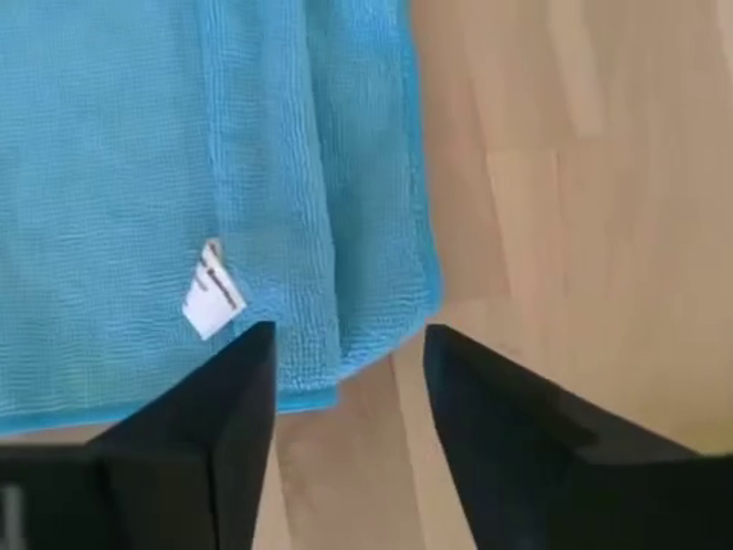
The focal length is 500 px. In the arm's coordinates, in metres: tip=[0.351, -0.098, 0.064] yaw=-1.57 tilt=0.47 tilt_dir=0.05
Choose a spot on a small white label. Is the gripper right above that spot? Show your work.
Small white label: pixel (208, 294)
Spot straight below the gripper: (335, 348)
Offset right in the picture ≈ -0.043 m
Offset up in the picture ≈ 0.019 m
Picture right, in the arm's axes = (cos(yaw), sin(yaw)) = (cos(-1.57), sin(-1.57)) = (0.001, -1.000)
Picture up, in the arm's axes = (-sin(yaw), cos(yaw)) = (1.000, 0.001)
Move = offset right × picture right + offset up × picture up = -0.043 × (0.001, -1.000) + 0.019 × (1.000, 0.001) = (0.019, 0.043) m
Goal = tip + move = (0.351, -0.098) + (0.019, 0.043) = (0.370, -0.055) m
Length of the move = √(0.019² + 0.043²) = 0.047 m
Lined up (within 0.02 m)? 0.047 ≥ 0.02, so no
